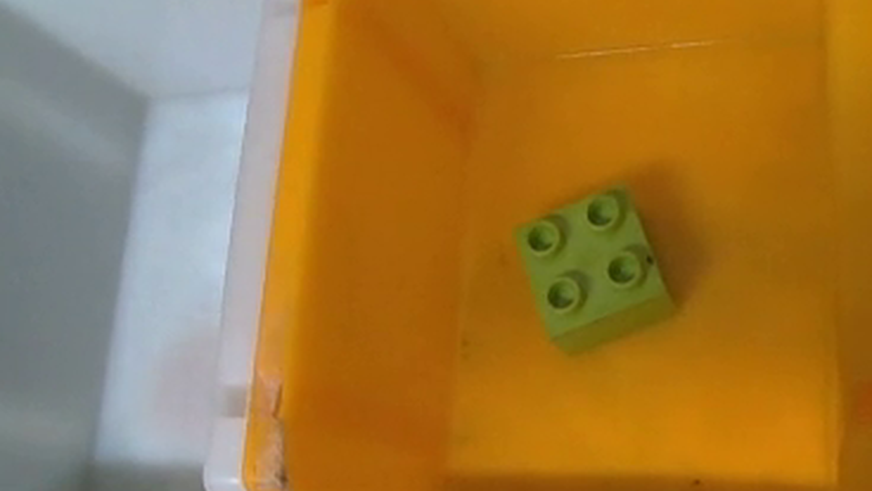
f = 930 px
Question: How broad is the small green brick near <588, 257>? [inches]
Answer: I'd say 1.2 in.

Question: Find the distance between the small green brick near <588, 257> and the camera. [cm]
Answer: Depth: 22.9 cm.

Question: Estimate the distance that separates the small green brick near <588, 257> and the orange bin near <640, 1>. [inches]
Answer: My estimate is 2.7 in.

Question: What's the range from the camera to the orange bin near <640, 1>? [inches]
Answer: The camera is 9.4 in from the orange bin near <640, 1>.

